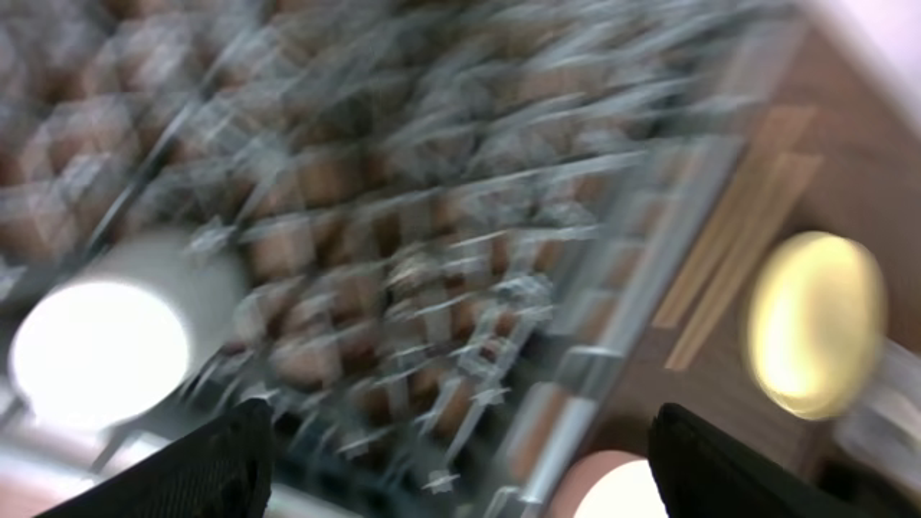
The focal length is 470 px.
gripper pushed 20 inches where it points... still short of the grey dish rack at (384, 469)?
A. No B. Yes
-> A. No
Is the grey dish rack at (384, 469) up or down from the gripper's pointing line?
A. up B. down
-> B. down
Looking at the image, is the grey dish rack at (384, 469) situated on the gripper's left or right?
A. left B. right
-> A. left
